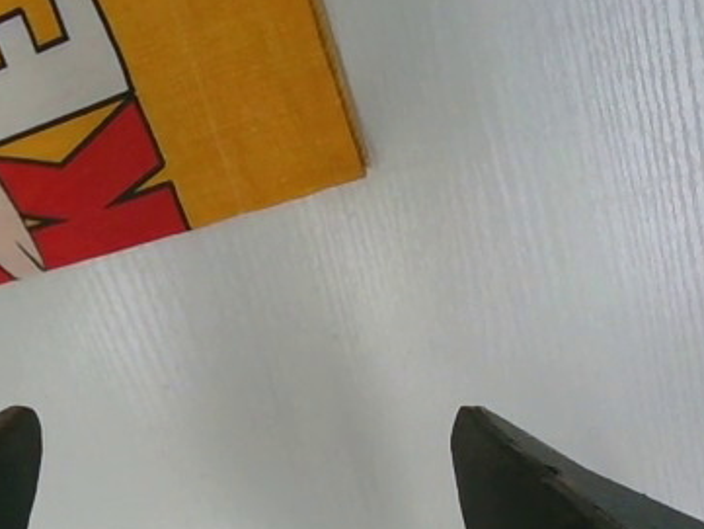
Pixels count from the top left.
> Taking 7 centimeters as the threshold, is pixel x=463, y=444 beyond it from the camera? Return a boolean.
true
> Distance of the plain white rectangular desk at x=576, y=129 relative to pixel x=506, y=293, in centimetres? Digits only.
5.9
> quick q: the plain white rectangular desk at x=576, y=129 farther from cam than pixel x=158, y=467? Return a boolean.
false
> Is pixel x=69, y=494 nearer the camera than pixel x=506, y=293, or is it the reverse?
pixel x=506, y=293
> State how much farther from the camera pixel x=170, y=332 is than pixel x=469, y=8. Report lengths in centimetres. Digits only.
5.6
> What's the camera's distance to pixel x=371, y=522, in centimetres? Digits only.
31.7
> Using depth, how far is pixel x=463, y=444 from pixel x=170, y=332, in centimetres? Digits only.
18.1
